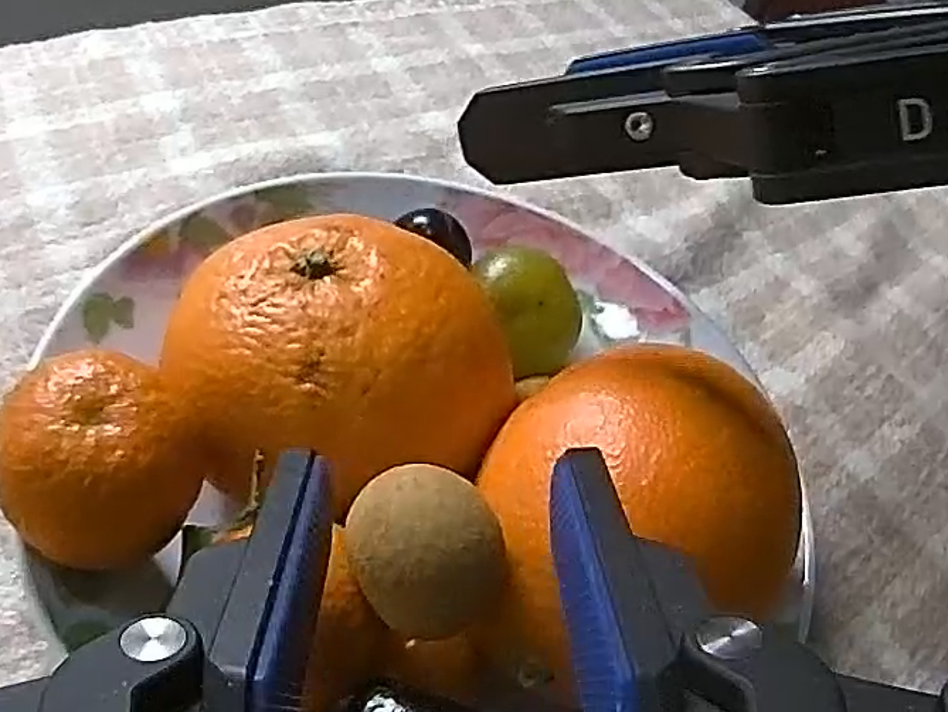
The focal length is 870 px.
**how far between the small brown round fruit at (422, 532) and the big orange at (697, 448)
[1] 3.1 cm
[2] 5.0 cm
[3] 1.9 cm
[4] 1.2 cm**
[2]

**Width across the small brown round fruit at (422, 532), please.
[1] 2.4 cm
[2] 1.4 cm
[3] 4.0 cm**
[1]

